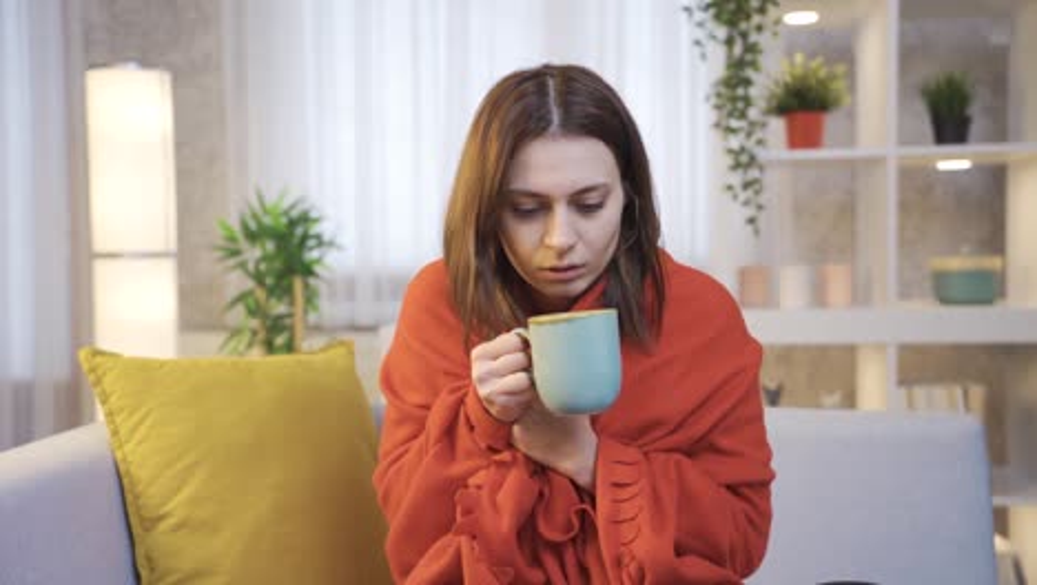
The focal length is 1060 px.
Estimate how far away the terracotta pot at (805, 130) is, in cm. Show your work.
Edge pixels: (785, 130), (824, 130)
Physical span ≈ 10.2 cm
Span in pixels = 824 − 785 = 39 px
Distance = focal length × physical span / span in pixels = 1060 × 10.2 / 39 = 277.2 cm
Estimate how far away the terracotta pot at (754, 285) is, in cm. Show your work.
Edge pixels: (754, 264), (754, 307)
Physical span ≈ 11.6 cm
Span in pixels = 307 − 264 = 43 px
Distance = focal length × physical span / span in pixels = 1060 × 11.6 / 43 = 286.0 cm
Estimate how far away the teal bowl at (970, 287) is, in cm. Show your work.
Edge pixels: (933, 287), (1000, 287)
Physical span ≈ 17.1 cm
Span in pixels = 1000 − 933 = 67 px
Distance = focal length × physical span / span in pixels = 1060 × 17.1 / 67 = 270.5 cm
